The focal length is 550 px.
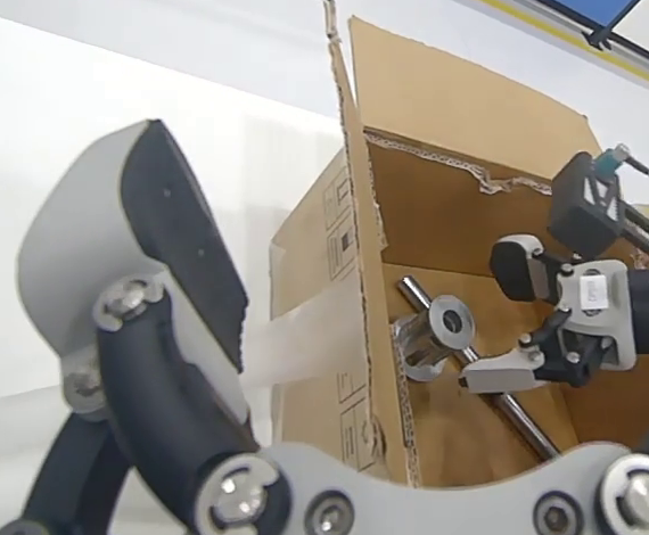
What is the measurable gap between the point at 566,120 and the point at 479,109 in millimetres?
138

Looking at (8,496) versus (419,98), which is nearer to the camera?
(8,496)

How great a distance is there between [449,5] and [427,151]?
213.0cm

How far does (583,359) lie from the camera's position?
34.3cm

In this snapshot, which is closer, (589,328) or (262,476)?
(262,476)

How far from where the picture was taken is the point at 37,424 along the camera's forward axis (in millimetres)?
371

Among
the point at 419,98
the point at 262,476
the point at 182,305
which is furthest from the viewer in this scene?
the point at 419,98

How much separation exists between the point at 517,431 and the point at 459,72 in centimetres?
33.3

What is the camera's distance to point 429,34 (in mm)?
2020

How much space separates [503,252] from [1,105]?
407 mm

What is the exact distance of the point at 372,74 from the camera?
1.332ft

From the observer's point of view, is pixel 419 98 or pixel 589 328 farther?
pixel 419 98

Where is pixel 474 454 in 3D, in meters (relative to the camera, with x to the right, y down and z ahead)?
(0.126, 0.157, 0.483)

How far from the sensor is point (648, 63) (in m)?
3.06

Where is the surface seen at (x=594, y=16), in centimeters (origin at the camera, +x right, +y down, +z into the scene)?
(150.2, -138.5, 264.9)

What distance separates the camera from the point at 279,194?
524 mm

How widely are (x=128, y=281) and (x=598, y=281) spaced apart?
34.2cm

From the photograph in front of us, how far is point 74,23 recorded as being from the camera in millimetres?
1298

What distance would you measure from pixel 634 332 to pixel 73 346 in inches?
13.12

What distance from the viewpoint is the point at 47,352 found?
0.39m

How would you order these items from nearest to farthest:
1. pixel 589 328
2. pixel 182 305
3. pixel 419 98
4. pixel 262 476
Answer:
pixel 262 476
pixel 182 305
pixel 589 328
pixel 419 98

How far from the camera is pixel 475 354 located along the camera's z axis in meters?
0.51

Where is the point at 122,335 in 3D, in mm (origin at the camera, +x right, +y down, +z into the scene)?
(-28, 9, 89)
